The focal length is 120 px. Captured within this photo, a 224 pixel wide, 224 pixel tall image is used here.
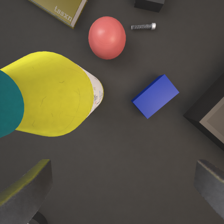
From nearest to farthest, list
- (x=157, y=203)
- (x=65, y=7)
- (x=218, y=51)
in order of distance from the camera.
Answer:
1. (x=65, y=7)
2. (x=218, y=51)
3. (x=157, y=203)

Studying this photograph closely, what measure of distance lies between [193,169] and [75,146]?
0.821ft

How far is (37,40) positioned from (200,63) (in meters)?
0.291

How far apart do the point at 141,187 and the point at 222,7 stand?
36.2 cm

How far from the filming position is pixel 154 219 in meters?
0.284

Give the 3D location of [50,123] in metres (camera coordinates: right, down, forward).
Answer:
(-0.037, 0.007, 0.075)

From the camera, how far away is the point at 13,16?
0.700ft

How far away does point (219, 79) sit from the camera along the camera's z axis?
0.222 m

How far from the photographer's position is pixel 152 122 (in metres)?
0.243

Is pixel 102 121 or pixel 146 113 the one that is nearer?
pixel 146 113

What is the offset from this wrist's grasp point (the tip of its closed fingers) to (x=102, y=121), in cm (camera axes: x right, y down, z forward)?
(-2.7, -2.7, 15.2)

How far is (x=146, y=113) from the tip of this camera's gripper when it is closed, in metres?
0.140

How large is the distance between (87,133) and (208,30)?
0.282 metres

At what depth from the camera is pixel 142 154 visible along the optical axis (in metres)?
0.256

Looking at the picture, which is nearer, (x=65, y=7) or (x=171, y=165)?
(x=65, y=7)

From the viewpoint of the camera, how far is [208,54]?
8.66 inches

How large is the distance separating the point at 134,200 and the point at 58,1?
0.398 m

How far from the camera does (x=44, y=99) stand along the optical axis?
6.5 centimetres

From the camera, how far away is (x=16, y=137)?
25.2 centimetres

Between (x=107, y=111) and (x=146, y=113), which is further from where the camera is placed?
(x=107, y=111)

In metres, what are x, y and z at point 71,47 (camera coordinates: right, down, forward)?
(-0.072, -0.114, 0.221)

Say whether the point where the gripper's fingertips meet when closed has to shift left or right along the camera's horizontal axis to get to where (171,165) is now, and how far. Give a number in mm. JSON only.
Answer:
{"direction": "right", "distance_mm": 114}

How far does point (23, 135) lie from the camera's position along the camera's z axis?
0.825 feet

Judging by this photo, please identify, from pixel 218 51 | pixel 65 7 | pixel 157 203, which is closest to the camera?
pixel 65 7

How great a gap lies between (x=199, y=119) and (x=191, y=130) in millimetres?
58

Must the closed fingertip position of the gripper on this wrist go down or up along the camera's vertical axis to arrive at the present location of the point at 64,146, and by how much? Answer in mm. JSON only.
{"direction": "down", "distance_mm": 26}

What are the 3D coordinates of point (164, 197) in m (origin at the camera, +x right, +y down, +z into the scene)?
(0.115, 0.186, 0.273)
